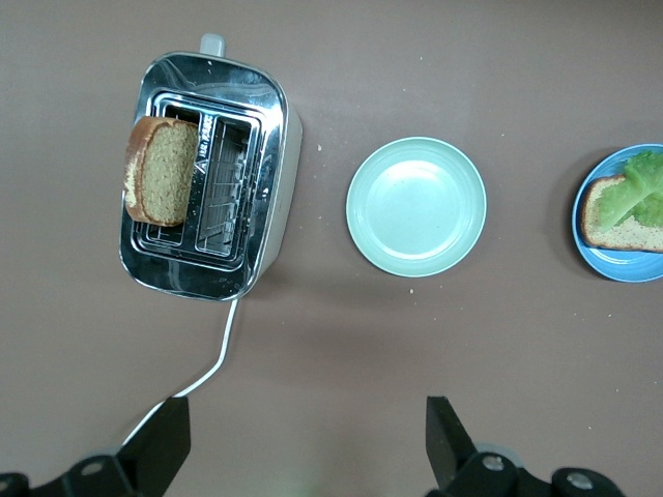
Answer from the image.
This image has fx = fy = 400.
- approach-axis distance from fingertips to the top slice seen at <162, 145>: 22.2 cm
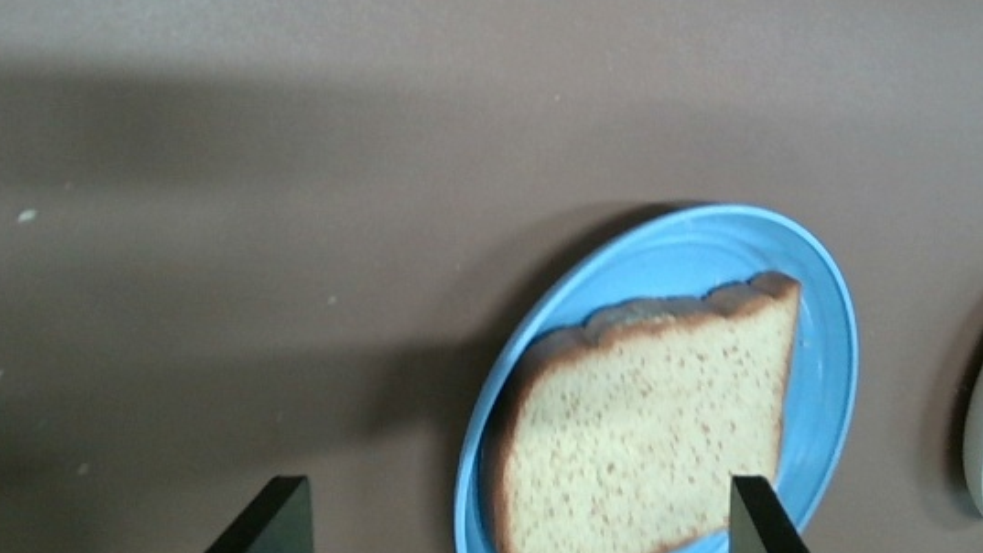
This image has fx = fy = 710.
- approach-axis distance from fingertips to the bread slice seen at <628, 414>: 10.2 cm
